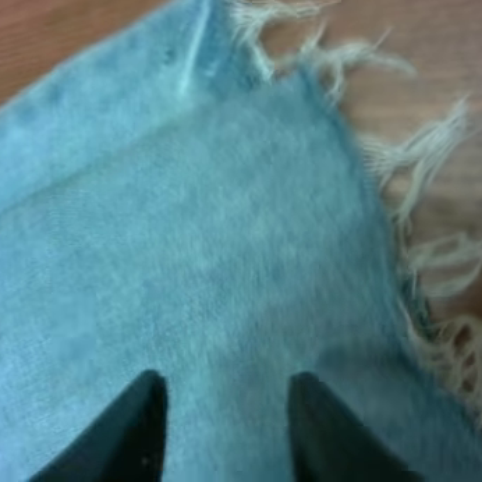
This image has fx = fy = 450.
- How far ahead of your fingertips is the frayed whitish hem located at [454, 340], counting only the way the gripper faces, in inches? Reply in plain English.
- Ignoring sideways offset, the frayed whitish hem located at [454, 340] is ahead of the fingertips along the gripper's axis by 0.8 in.
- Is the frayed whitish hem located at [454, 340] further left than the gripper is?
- no
